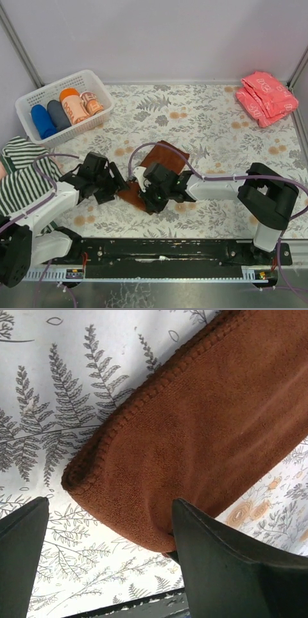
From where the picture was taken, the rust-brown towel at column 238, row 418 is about 20.4 centimetres away.
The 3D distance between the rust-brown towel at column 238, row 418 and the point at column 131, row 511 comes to 10.0 centimetres.
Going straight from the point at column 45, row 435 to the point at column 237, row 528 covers 26.9 centimetres.
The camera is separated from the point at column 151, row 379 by 15.7 centimetres.
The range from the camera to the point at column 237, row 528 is 34.1 centimetres.
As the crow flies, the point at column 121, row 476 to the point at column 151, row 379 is 5.9 centimetres.
